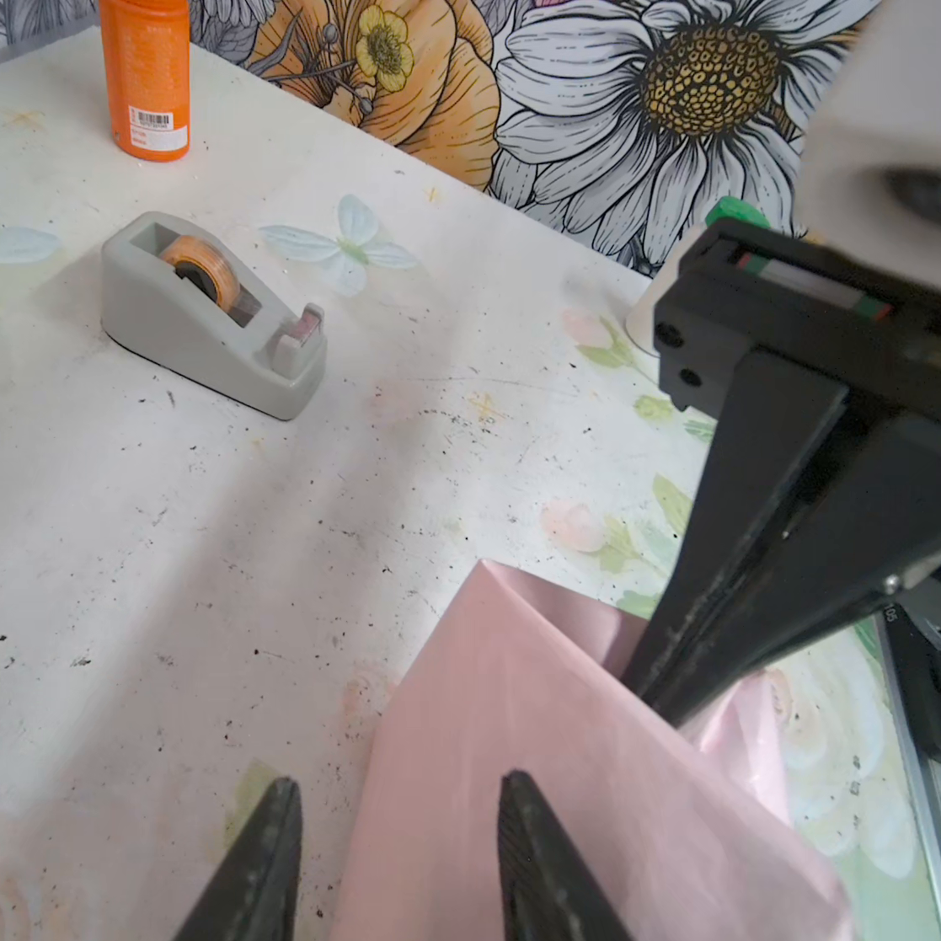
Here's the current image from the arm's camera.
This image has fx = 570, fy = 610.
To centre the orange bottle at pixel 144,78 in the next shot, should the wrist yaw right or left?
Left.

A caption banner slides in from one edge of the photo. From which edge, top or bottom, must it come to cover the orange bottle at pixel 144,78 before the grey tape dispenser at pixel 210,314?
Top.

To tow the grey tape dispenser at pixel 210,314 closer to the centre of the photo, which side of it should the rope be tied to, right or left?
Right.

